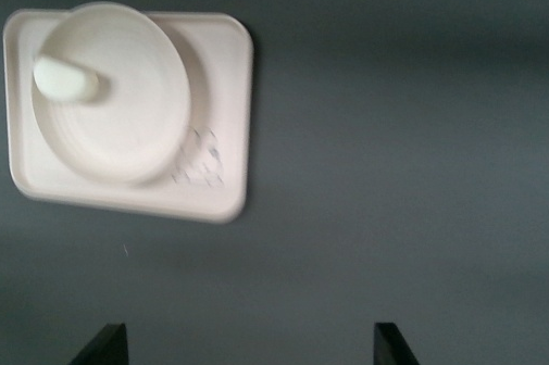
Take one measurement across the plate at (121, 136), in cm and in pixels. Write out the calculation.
Actual size ≈ 19.8 cm
Edges: (110, 3), (110, 181)
Apparent size = 181 - 3 = 178 px
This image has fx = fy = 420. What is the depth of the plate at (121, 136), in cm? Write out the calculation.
Distance = focal length × actual size / apparent size = 420 × 19.8 / 178 = 46.7 cm
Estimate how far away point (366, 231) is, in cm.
46.0
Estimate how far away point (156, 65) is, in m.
0.467
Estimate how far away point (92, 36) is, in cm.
46.8
